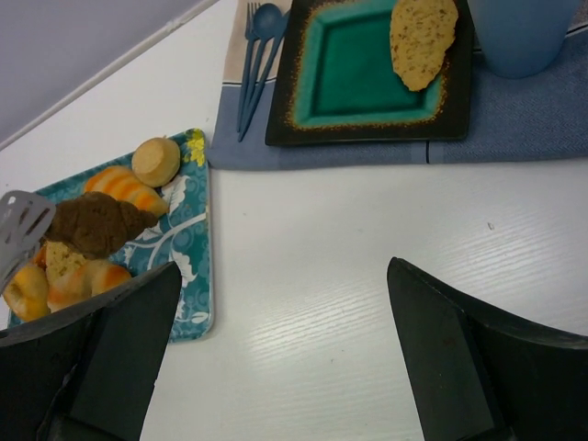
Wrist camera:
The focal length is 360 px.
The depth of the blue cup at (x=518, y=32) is 10.5 inches.
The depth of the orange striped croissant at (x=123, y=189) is 18.1 inches.
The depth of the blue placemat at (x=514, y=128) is 12.1 inches.
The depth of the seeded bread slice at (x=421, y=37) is 13.6 inches.
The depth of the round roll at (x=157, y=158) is 17.7 inches.
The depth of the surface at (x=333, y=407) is 13.0 inches.
